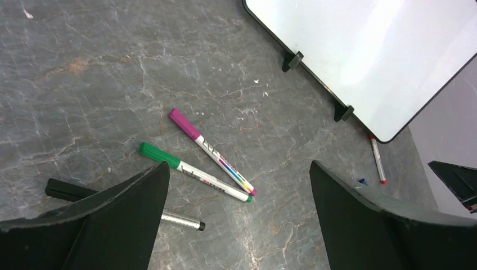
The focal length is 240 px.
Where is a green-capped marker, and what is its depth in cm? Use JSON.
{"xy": [148, 150], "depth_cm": 23.5}
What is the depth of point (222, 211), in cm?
27.5
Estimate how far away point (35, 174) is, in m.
0.189
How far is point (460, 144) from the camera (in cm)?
66.1
